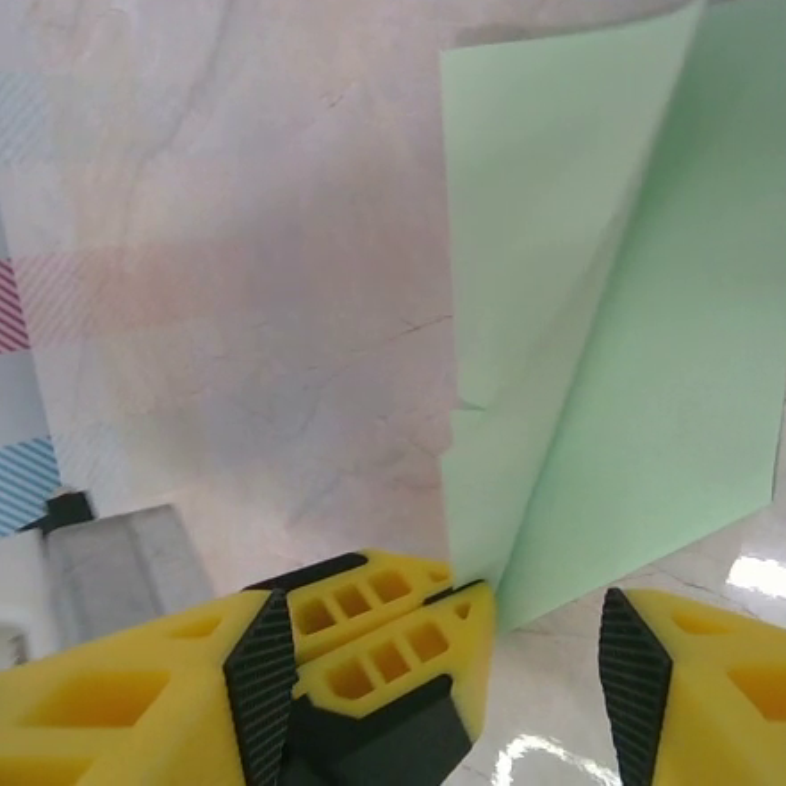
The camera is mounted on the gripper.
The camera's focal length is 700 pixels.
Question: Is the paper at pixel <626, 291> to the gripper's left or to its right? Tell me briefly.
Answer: To line up with the paper at pixel <626, 291>, the gripper must shift right.

